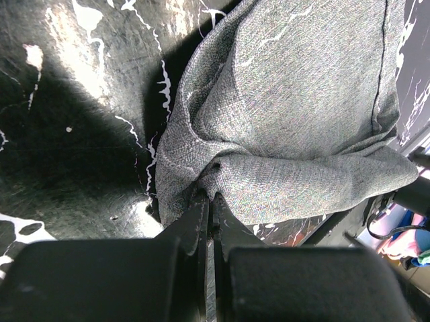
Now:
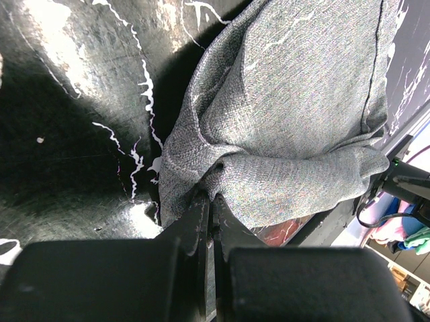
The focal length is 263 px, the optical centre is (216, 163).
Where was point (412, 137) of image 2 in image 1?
[424, 149]
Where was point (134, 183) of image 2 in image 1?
[149, 176]
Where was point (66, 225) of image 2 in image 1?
[86, 212]
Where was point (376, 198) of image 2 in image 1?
[387, 210]
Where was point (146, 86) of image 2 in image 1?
[164, 85]
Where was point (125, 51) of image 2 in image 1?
[147, 52]
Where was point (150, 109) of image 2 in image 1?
[166, 106]
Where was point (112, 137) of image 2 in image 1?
[132, 131]
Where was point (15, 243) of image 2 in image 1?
[40, 224]
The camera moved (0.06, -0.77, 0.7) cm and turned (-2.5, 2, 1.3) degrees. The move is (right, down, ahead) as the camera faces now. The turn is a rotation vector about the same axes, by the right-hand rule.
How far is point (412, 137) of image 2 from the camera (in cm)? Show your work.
Match in image 1: (424, 149)
Lens distortion: small
With the camera's turn undone = (424, 149) rotated by (2.5, -2, -1.3) degrees = (410, 133)
Disparity in y = 133 - 137 = -4 px, too small to triangulate
Estimated depth ≈ 50.3 cm
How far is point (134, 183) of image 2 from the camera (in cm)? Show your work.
Match in image 1: (149, 176)
Lens distortion: small
With the camera's turn undone = (149, 176) rotated by (2.5, -2, -1.3) degrees = (139, 166)
Disparity in y = 166 - 183 = -17 px
Pixels from centre = 166 - 163 = 3 px
Depth = (focal length × move down - pixels from centre × move ahead) / disparity = (263 × (-0.77) - 3 × 0.7) / (-17) = (-202.51 - 2.1) / (-17) = -204.61 / (-17) = 12.0 cm
